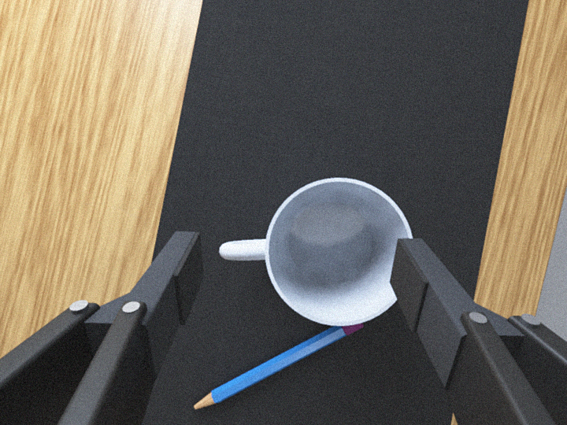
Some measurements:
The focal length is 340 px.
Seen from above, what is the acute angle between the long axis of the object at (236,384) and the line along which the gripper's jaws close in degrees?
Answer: 31
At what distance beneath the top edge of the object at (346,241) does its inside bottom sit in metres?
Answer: 0.071
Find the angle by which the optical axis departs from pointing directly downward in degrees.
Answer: 4
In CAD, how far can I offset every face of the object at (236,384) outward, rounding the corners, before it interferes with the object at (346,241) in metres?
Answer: 0.022
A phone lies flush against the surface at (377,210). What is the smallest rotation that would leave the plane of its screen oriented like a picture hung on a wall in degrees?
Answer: 5
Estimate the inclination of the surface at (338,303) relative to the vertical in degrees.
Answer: 5
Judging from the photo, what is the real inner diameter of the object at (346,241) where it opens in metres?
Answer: 0.076
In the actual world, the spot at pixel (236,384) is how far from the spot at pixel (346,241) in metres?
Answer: 0.134
